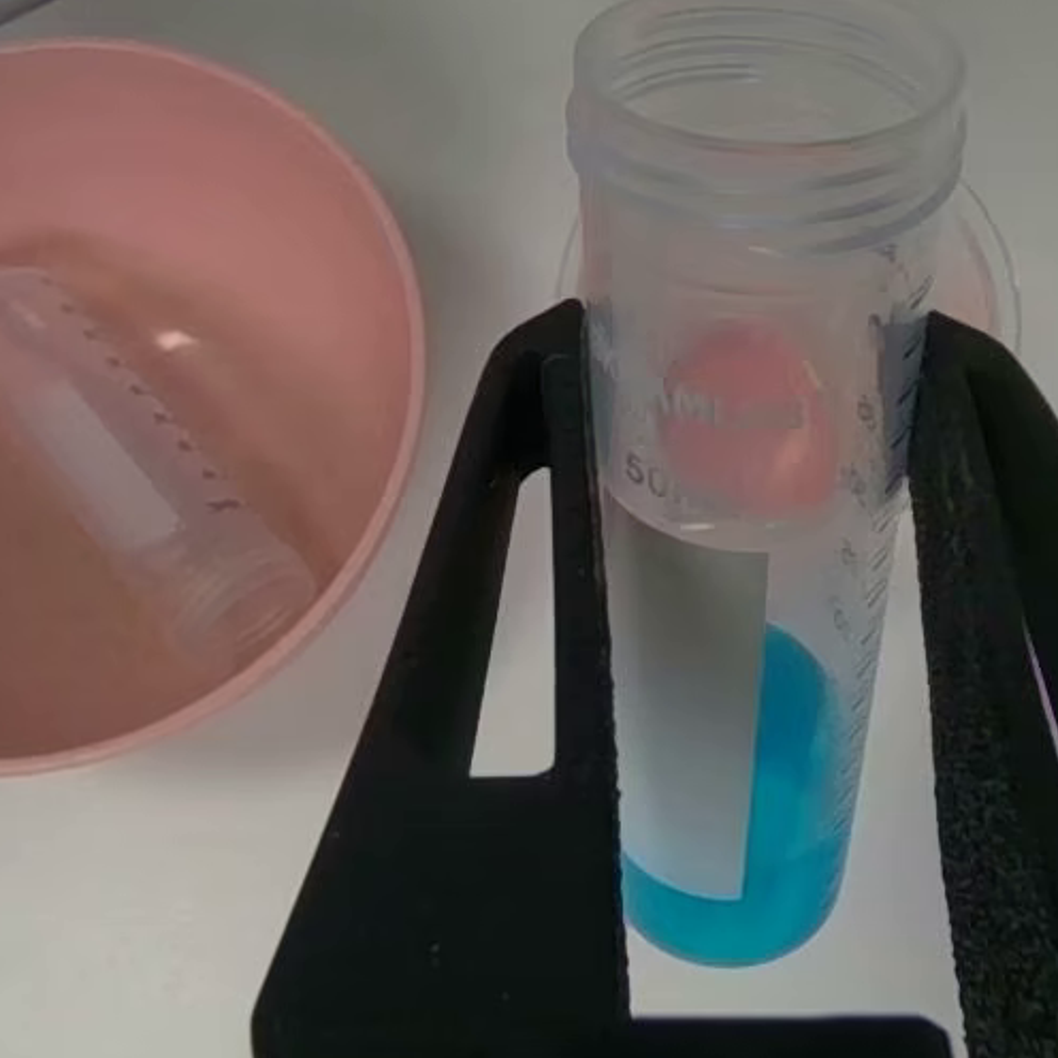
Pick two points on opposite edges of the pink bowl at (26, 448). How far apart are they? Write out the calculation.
True size ≈ 14.8 cm
Edges: (26, 45), (26, 768)
Size in the image = 768 − 45 = 723 px
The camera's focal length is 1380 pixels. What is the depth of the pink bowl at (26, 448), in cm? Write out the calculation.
Depth = focal length × true size / size in the image = 1380 × 14.8 / 723 = 28.2 cm
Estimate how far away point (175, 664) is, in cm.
30.0
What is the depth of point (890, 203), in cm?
10.5
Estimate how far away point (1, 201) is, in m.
0.312
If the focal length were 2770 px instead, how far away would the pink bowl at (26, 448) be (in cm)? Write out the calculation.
Depth = focal length × true size / size in the image = 2770 × 14.8 / 723 = 56.7 cm
